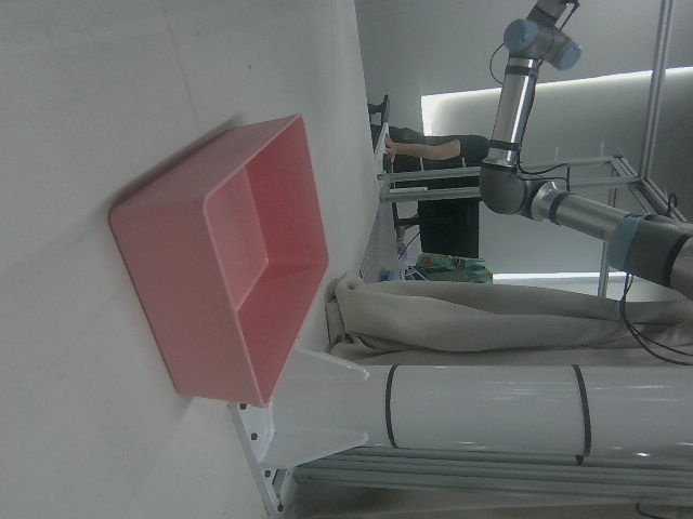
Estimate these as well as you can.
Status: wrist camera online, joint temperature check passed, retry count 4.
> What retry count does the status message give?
The status message gives a retry count of 4.
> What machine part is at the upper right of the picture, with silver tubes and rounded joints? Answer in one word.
Arm
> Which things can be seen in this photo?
There is a pink open box, a pale tabletop, a jointed robot arm, a white cylinder with dark bands, draped beige fabric, metal framing and part of a person.
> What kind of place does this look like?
A robotics lab or workshop
> The basket at (162,270) is how far from the camera in mm? Roughly is fine. Answer in JSON.
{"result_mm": 458}
